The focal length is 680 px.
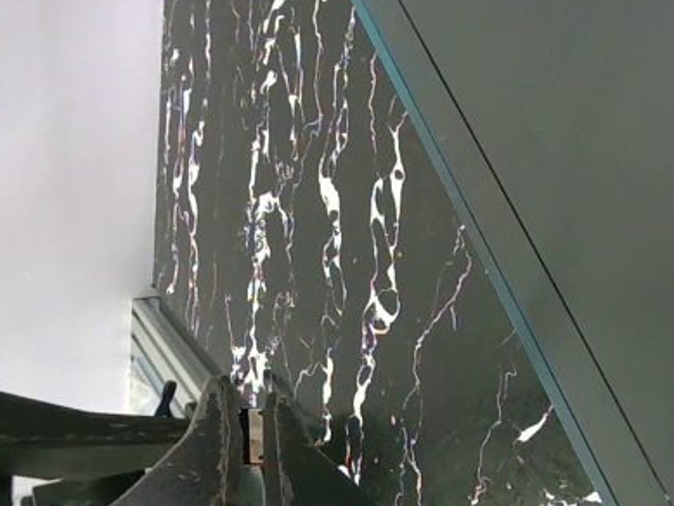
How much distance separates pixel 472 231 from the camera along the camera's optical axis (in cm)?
22.9

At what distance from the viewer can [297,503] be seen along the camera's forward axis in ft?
0.267

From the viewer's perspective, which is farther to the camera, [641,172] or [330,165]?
[330,165]

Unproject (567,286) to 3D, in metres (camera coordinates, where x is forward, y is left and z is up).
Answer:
(0.197, -0.064, -0.010)

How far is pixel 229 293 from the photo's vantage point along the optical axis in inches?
20.35

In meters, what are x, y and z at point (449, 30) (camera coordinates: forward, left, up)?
(0.235, -0.036, 0.073)

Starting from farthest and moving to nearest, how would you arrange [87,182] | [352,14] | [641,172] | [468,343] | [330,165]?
[87,182], [330,165], [352,14], [468,343], [641,172]

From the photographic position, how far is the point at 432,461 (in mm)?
317

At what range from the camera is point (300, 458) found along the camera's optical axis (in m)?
0.097

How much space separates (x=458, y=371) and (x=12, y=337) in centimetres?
56.5

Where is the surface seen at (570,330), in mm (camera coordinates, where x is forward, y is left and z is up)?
(196, -65, -22)

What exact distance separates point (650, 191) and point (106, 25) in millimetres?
592

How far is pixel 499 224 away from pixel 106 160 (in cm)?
55.6

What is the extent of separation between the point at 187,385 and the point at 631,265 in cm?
47.4

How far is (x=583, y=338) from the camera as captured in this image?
0.193 meters

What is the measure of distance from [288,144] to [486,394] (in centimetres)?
20.9

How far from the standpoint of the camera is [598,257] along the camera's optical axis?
0.188 m

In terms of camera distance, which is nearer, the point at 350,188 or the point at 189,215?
the point at 350,188

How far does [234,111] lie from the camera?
490 mm

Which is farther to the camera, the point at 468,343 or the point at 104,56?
the point at 104,56

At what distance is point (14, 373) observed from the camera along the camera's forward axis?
27.92 inches

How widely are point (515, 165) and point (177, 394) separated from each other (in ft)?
1.595

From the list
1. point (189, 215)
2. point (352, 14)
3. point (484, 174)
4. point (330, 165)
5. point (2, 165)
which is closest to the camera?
point (484, 174)
